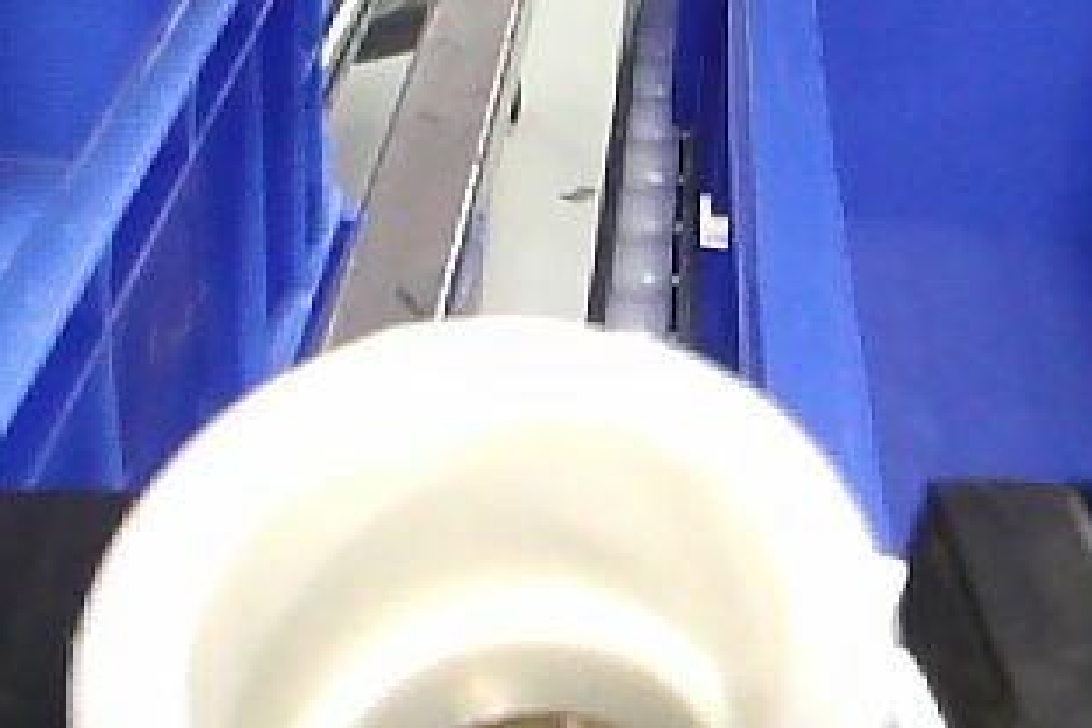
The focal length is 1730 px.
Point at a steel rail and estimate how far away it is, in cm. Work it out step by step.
Position in the image: (467, 54)
Edges: (428, 12), (516, 35)
Apparent size = √((516 − 428)² + (35 − 12)²) = 91 px
True size ≈ 4.0 cm
Depth = focal length × true size ÷ apparent size = 1730 × 4.0 ÷ 91 = 76.0 cm
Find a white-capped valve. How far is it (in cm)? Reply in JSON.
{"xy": [502, 673], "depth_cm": 10.8}
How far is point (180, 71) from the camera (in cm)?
37.8
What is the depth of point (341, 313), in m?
0.553
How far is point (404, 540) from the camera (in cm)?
10.6
